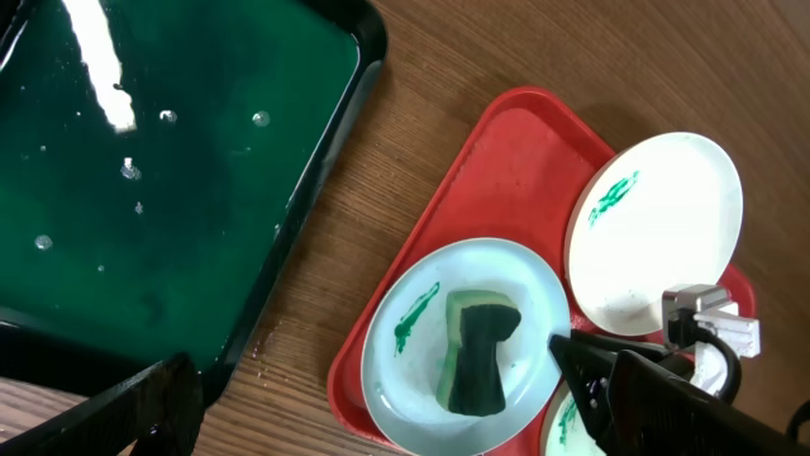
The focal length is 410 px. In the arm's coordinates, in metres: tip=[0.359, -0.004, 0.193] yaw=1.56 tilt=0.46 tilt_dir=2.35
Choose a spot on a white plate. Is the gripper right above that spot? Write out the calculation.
White plate: at (485, 264)
Where the gripper would land: (307, 238)
Error right in the image ≈ 0.140 m
Error up in the image ≈ -0.026 m
Image right, in the arm's axes = (cos(yaw), sin(yaw)) = (cos(1.56), sin(1.56)) = (0.011, 1.000)
Image up, in the arm's axes = (-sin(yaw), cos(yaw)) = (-1.000, 0.011)
Move = error right × image right + error up × image up = 0.140 × (0.011, 1.000) + (-0.026) × (-1.000, 0.011) = (0.028, 0.140) m
New position = tip + move = (0.359, -0.004) + (0.028, 0.140) = (0.387, 0.136) m
Distance to move = √(0.028² + 0.140²) = 0.143 m
Lined up (within 0.02 m)? 0.143 ≥ 0.02, so no
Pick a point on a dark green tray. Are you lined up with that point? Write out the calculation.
Dark green tray: at (156, 208)
Where the gripper would land: (307, 238)
Error right in the image ≈ -0.091 m
Error up in the image ≈ 0.024 m
Image right, in the arm's axes = (cos(yaw), sin(yaw)) = (cos(1.56), sin(1.56)) = (0.011, 1.000)
Image up, in the arm's axes = (-sin(yaw), cos(yaw)) = (-1.000, 0.011)
Move = error right × image right + error up × image up = -0.091 × (0.011, 1.000) + 0.024 × (-1.000, 0.011) = (-0.025, -0.091) m
New position = tip + move = (0.359, -0.004) + (-0.025, -0.091) = (0.334, -0.095) m
Distance to move = √((-0.025)² + (-0.091)²) = 0.094 m
Lined up (within 0.02 m)? 0.094 ≥ 0.02, so no
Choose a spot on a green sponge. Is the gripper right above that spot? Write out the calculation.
Green sponge: at (482, 310)
Where the gripper would land: (307, 238)
Error right in the image ≈ 0.123 m
Error up in the image ≈ -0.055 m
Image right, in the arm's axes = (cos(yaw), sin(yaw)) = (cos(1.56), sin(1.56)) = (0.011, 1.000)
Image up, in the arm's axes = (-sin(yaw), cos(yaw)) = (-1.000, 0.011)
Move = error right × image right + error up × image up = 0.123 × (0.011, 1.000) + (-0.055) × (-1.000, 0.011) = (0.056, 0.122) m
New position = tip + move = (0.359, -0.004) + (0.056, 0.122) = (0.415, 0.118) m
Distance to move = √(0.056² + 0.122²) = 0.134 m
Lined up (within 0.02 m)? 0.134 ≥ 0.02, so no
